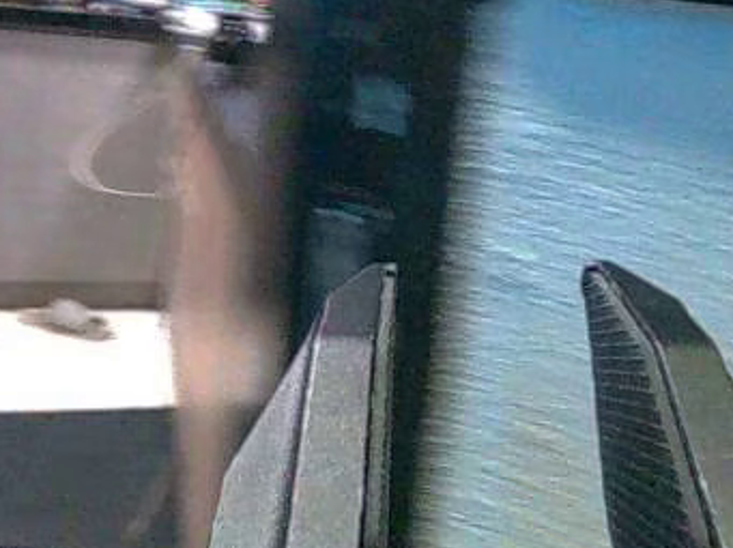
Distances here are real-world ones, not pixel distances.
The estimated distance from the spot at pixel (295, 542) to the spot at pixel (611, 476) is 4 centimetres.
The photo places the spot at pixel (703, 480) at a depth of 7 centimetres.
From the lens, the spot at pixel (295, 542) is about 7 centimetres away.
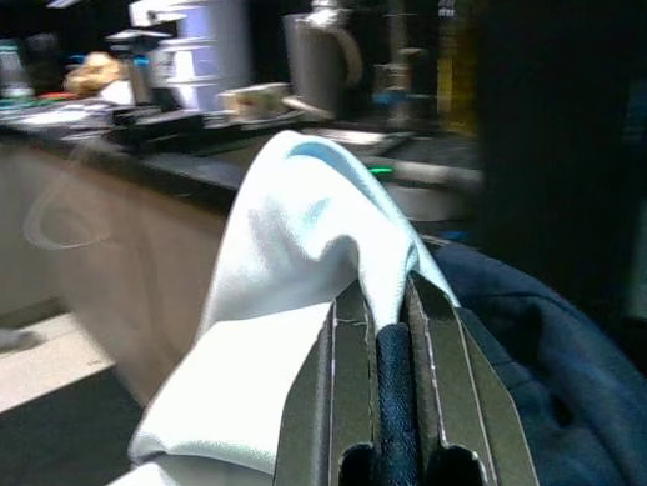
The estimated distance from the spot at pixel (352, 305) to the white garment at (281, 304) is 4 centimetres.
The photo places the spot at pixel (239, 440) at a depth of 10 centimetres.
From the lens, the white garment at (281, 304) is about 12 centimetres away.
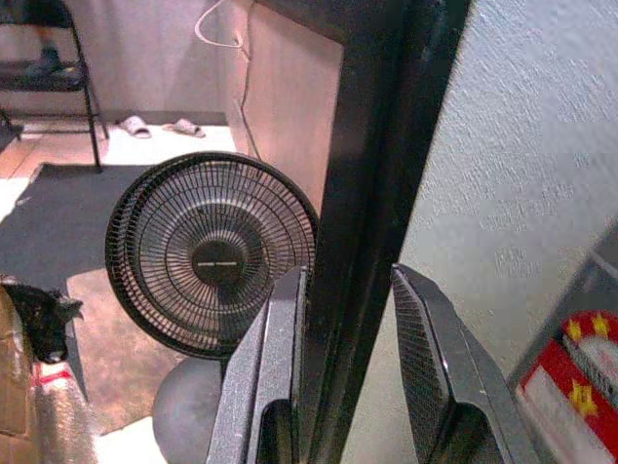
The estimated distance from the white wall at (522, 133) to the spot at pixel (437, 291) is 26 centimetres.
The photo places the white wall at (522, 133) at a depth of 30 centimetres.
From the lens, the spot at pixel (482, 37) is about 25 centimetres away.
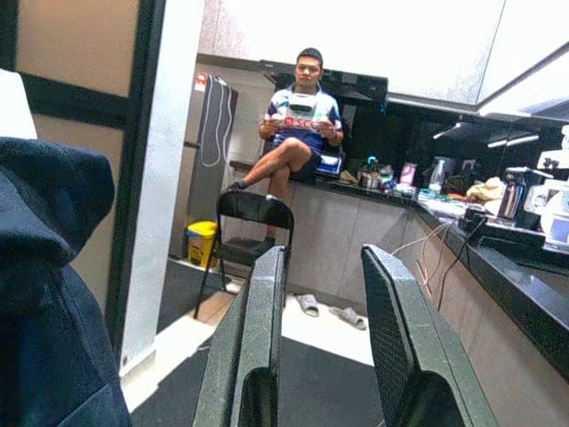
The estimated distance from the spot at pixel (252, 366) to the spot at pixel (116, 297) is 120 centimetres.
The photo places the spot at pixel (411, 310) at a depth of 8 centimetres.
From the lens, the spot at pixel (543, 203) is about 129 centimetres away.
